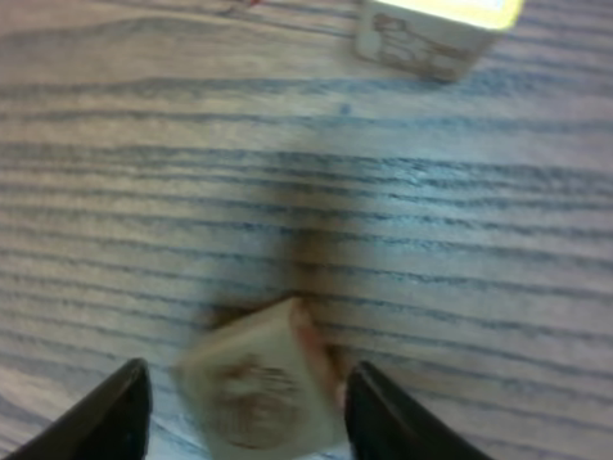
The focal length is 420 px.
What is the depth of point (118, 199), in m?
0.13
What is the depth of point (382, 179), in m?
0.12
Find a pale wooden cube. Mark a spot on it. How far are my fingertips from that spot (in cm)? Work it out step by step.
Where the fingertips would meet: pixel (245, 382), depth ≈ 9.5 cm
Pale wooden cube: pixel (426, 36), depth ≈ 9.4 cm
Forward = object depth - fingertip depth = 9.4 - 9.5 = -0.1 cm
Right of the fingertips ≈ 4.1 cm
Down from the fingertips ≈ -7.9 cm
Distance = √(forward² + right² + down²) = √((-0.1)² + 4.1² + (-7.9)²) = 8.9 cm
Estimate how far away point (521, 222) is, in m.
0.11
